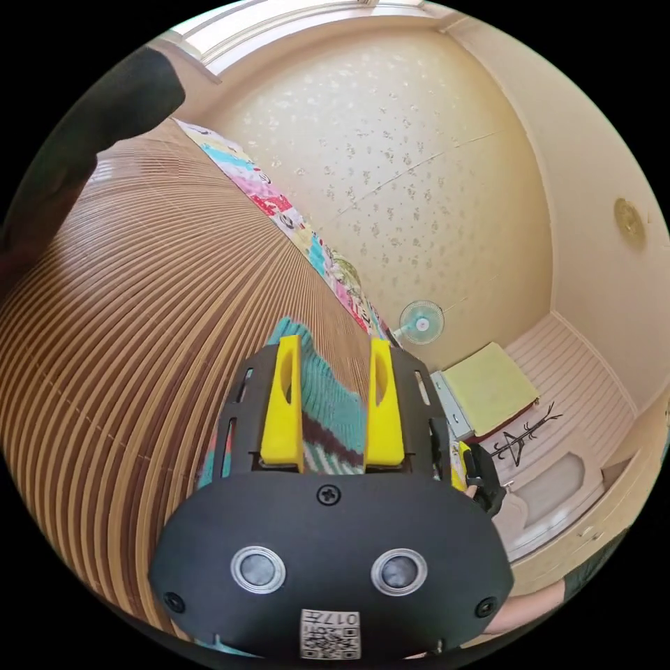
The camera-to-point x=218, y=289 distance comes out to 0.27 meters.
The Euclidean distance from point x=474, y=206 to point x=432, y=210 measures 0.50 meters.
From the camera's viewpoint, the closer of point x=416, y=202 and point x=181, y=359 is point x=181, y=359.
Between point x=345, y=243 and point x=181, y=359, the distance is 1.72 meters.
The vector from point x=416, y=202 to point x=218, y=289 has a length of 1.85 meters.
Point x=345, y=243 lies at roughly 1.62 meters from the camera.
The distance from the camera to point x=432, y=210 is 1.45 meters.
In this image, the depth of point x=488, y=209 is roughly 1.37 meters.
